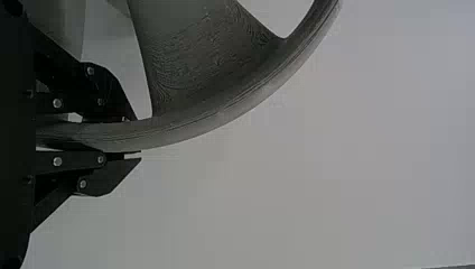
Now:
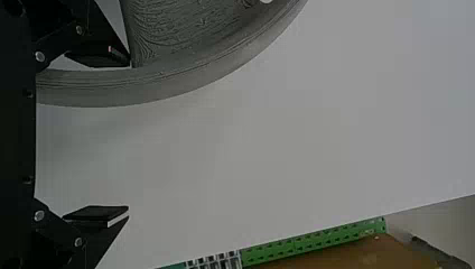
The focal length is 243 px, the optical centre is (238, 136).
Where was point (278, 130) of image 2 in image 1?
[246, 186]
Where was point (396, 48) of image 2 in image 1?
[361, 128]
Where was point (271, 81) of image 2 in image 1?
[246, 142]
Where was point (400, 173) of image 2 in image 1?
[355, 241]
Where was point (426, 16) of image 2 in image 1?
[390, 104]
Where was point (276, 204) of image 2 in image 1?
[235, 254]
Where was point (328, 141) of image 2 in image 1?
[291, 203]
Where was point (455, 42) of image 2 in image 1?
[414, 130]
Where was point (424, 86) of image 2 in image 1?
[383, 165]
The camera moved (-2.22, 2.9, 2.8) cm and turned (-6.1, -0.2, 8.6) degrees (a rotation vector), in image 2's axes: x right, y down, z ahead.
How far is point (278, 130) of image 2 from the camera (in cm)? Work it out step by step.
Match in image 1: (246, 186)
Lens distortion: small
Corrected for the turn = (246, 186) rotated by (6.1, 0.2, -8.6) degrees = (252, 158)
Disparity in y = 158 - 130 = 28 px
Pixels from centre = 158 - 136 = 22 px
Depth = (focal length * move down - pixels from centre * move ahead) / disparity = (243 * 2.9 - 22 * 2.8) / 28 = (704.7 - 61.6) / 28 = 643.1 / 28 = 23.0 cm
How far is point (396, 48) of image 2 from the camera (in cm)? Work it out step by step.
Match in image 1: (361, 128)
Lens distortion: small
Corrected for the turn = (361, 128) rotated by (6.1, 0.2, -8.6) degrees = (359, 83)
Disparity in x = 359 - 396 = -37 px
Pixels from centre = 359 - 238 = 121 px
Depth = (focal length * move right - pixels from centre * move ahead) / disparity = (243 * (-2.22) - 121 * 2.8) / (-37) = (-539.46 - 338.8) / (-37) = -878.26 / (-37) = 23.7 cm
